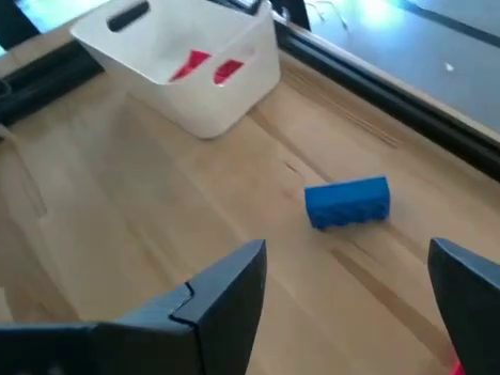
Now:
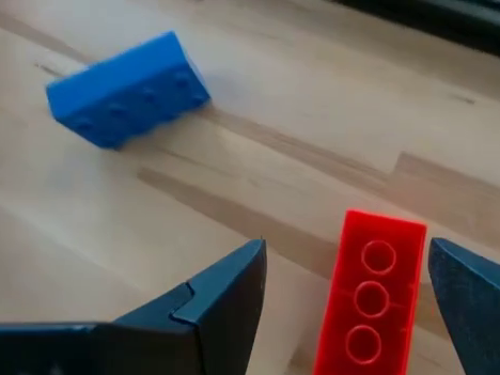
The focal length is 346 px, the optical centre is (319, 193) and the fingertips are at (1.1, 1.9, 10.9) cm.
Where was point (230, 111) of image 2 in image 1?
[398, 228]
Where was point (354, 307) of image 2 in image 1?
out of view
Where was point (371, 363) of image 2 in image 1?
out of view
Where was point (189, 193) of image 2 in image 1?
[362, 274]
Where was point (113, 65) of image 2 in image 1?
[347, 187]
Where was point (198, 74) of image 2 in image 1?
[390, 203]
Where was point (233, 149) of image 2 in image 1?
[397, 254]
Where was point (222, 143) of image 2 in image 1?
[390, 247]
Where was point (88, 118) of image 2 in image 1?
[321, 212]
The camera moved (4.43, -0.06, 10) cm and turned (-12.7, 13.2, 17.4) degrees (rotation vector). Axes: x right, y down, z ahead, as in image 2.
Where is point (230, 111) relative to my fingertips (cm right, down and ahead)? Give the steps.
Match in image 1: (398, 228)
Lens distortion: small
Without the rotation = (398, 228) rotated by (12.7, -13.2, -17.4) degrees = (313, 139)
Disparity in x = 313 - 230 = 83 px
Pixels from centre = 313 - 319 = -6 px
Depth = (focal length * move right - pixels from centre * move ahead) / disparity = (346 * 4.43 - (-6) * 10) / 83 = (1532.78 - (-60)) / 83 = 1592.78 / 83 = 19.2 cm
Right of the camera = (x - centre x) * depth / focal length = (230 - 319) * 19.2 / 346 = -4.9 cm
Down from the camera = (y - centre y) * depth / focal length = (111 - 193) * 19.2 / 346 = -4.6 cm
Offset = (right, down, depth) - fingertips = (-4.9, -4.6, 19.2) - (1.1, 1.9, 10.9) = (-6.0, -6.5, 8.3) cm
Between the fingers? no
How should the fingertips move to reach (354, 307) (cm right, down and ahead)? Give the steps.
Match in image 1: out of view, so can't triangulate
Depth by eye: about 12.7 cm
Right of the camera = (x - centre x) * depth / focal length = (354 - 319) * 12.7 / 346 = 1.3 cm
Down from the camera = (y - centre y) * depth / focal length = (307 - 193) * 12.7 / 346 = 4.2 cm
Offset = (right, down, depth) - fingertips = (1.3, 4.2, 12.7) - (1.1, 1.9, 10.9) = (0.2, 2.3, 1.8) cm
Between the fingers? no
